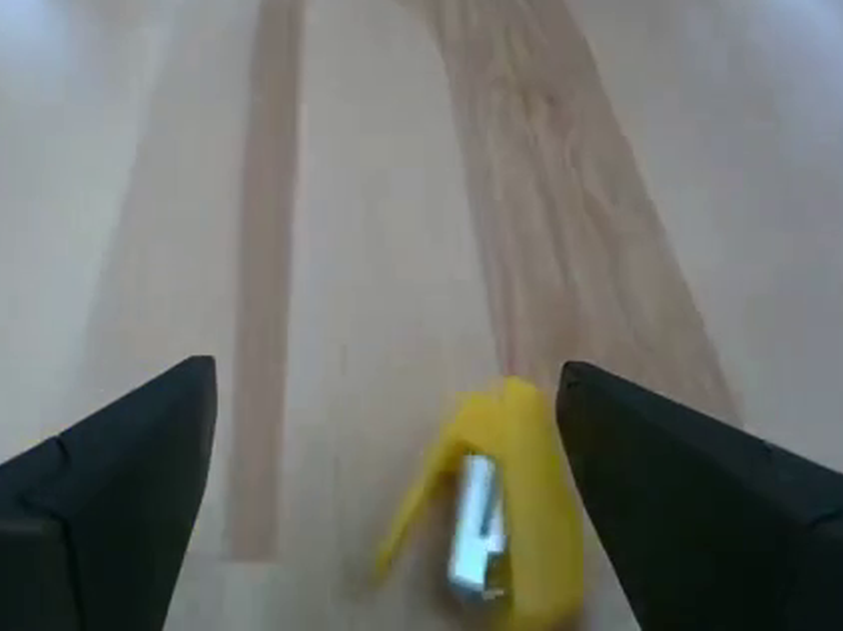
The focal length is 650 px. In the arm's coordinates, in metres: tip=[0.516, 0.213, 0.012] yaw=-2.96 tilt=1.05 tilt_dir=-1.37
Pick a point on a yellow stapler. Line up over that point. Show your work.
Yellow stapler: pixel (490, 508)
Where the gripper would land: (387, 440)
Offset right in the image ≈ 0.015 m
Offset up in the image ≈ -0.018 m
Image right, in the arm's axes = (cos(yaw), sin(yaw)) = (cos(-2.96), sin(-2.96)) = (-0.984, -0.181)
Image up, in the arm's axes = (-sin(yaw), cos(yaw)) = (0.181, -0.984)
Move = offset right * image right + offset up * image up = 0.015 * (-0.984, -0.181) + (-0.018) * (0.181, -0.984) = (-0.018, 0.015) m
Goal = tip + move = (0.516, 0.213) + (-0.018, 0.015) = (0.498, 0.228) m
Length of the move = sqrt((-0.018)^2 + 0.015^2) = 0.023 m
Lined up already (within 0.02 m)? 0.023 >= 0.02, so no
